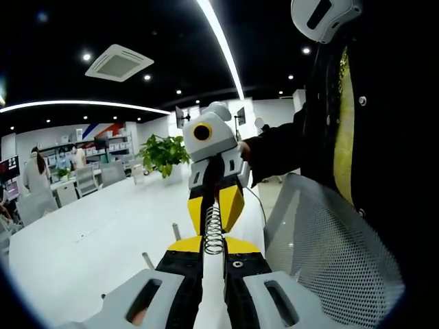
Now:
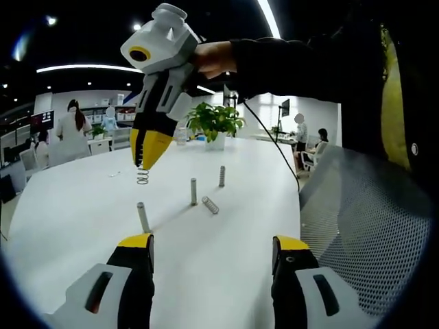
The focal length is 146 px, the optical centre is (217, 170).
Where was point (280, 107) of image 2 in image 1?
[235, 117]
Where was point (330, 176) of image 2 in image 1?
[295, 212]
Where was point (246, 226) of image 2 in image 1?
[207, 292]
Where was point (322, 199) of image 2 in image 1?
[288, 239]
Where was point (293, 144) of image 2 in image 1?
hidden
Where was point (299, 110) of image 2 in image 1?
[257, 114]
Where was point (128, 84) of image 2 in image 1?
[85, 117]
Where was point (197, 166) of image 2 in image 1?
[154, 214]
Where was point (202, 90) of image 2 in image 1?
[157, 112]
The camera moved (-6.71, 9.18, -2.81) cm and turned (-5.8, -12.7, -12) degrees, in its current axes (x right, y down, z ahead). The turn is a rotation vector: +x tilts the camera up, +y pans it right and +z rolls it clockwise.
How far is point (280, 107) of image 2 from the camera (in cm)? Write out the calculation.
In image 1: (235, 117)
Lens distortion: too large to triangulate
Depth by eye: about 307.2 cm
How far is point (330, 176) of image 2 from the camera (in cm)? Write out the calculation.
In image 1: (295, 212)
Lens distortion: too large to triangulate
Depth by eye: about 27.5 cm
